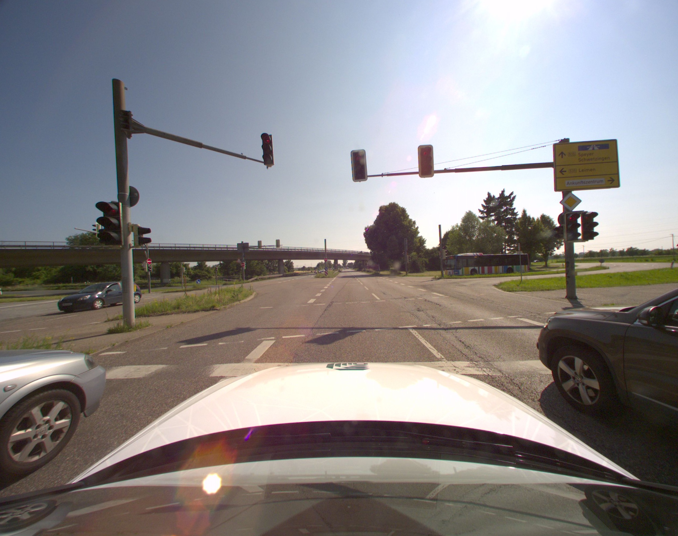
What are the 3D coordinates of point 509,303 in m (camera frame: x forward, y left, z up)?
(9.78, -6.40, -1.41)

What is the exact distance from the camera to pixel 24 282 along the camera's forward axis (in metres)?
73.4

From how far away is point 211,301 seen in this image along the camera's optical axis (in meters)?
10.7

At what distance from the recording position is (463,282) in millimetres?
22958

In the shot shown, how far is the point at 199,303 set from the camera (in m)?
10.3

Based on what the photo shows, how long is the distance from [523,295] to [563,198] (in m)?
4.47

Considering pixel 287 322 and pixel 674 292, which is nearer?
pixel 674 292

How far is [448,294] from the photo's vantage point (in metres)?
13.5

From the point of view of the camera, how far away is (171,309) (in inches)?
382

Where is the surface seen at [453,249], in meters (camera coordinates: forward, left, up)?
(48.99, -21.31, 3.33)

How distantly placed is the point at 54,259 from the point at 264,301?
47674 millimetres

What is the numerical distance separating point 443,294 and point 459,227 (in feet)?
119

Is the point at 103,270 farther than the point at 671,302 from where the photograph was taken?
Yes

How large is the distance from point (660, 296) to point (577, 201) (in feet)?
38.5

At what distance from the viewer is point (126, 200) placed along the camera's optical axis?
6978mm

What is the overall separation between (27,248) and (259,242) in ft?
98.2

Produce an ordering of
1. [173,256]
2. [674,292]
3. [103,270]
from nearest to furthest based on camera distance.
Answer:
[674,292] → [173,256] → [103,270]

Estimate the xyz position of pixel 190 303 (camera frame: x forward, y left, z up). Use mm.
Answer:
(10377, 6265, -1492)

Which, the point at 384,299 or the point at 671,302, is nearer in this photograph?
the point at 671,302

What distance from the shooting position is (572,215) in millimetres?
10490

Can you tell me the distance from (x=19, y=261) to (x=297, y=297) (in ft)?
161

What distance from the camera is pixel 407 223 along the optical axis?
49494 mm

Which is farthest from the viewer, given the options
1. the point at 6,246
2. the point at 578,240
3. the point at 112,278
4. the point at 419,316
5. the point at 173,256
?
the point at 112,278
